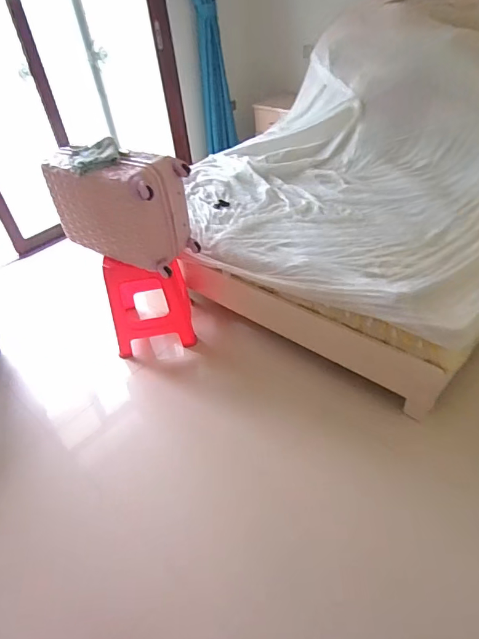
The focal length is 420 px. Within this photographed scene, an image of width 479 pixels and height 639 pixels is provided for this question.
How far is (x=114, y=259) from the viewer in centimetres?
179.1

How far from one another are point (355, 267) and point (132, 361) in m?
1.167

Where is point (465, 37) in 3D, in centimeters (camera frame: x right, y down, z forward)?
(116.4, -145.6, 214.7)

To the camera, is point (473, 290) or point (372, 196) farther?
point (372, 196)

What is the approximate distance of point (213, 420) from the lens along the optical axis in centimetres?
249.3

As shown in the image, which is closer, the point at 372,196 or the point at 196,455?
the point at 372,196

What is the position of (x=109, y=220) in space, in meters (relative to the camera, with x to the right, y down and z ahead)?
(-0.500, -0.384, 1.607)

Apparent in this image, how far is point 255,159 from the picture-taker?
2460 millimetres

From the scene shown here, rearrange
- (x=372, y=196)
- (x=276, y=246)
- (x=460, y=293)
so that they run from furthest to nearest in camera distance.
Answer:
1. (x=372, y=196)
2. (x=276, y=246)
3. (x=460, y=293)

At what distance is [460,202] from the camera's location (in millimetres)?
1848

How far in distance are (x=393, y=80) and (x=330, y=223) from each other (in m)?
1.124

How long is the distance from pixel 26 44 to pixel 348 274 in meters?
2.201

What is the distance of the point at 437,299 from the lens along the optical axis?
1344mm

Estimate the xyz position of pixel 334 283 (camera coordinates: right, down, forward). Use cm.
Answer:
(35.1, -13.3, 153.4)

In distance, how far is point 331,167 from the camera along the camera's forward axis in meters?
2.291

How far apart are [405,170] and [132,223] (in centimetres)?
145.3

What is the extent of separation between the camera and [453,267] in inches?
56.50

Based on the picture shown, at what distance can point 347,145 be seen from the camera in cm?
238.0

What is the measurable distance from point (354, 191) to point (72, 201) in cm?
133.7

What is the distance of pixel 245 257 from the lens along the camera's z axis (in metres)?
1.721

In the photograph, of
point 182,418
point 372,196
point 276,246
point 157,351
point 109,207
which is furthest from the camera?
point 182,418

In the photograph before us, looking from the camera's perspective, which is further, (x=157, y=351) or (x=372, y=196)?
(x=157, y=351)

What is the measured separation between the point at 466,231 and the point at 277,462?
1551mm
